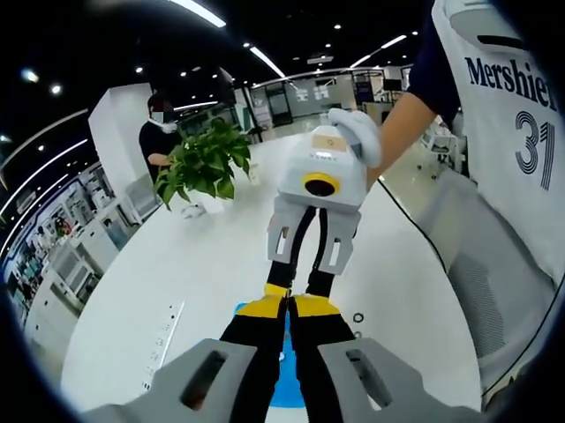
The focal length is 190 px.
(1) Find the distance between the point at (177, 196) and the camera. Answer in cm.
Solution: About 104.4cm from the camera.
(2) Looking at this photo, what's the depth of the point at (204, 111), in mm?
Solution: The camera is 4736mm from the point at (204, 111).
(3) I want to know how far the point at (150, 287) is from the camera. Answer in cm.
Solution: That's 41.5cm.
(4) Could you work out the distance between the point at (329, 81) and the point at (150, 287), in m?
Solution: Close to 6.738m.
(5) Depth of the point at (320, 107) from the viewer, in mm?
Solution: Around 5591mm.
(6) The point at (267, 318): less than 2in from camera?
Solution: No.
